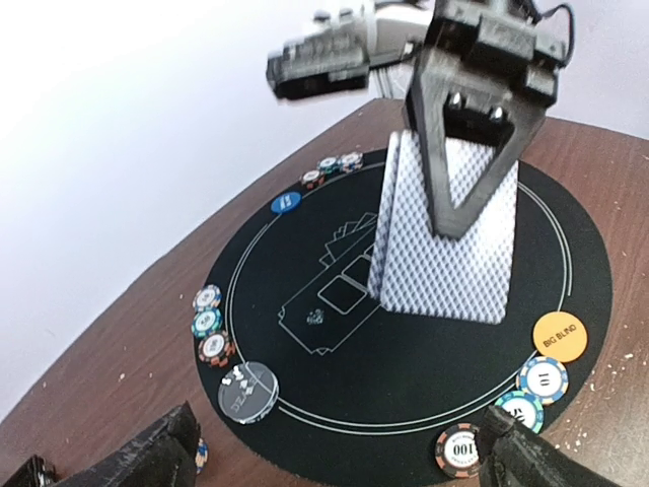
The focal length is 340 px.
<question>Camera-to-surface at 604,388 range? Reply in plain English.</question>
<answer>By my estimate, the surface at 604,388 is 19.5 centimeters from the camera.</answer>
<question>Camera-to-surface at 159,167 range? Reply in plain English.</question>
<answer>By my estimate, the surface at 159,167 is 48.7 centimeters from the camera.</answer>
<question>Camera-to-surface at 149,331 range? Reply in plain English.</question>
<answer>By my estimate, the surface at 149,331 is 40.7 centimeters from the camera.</answer>
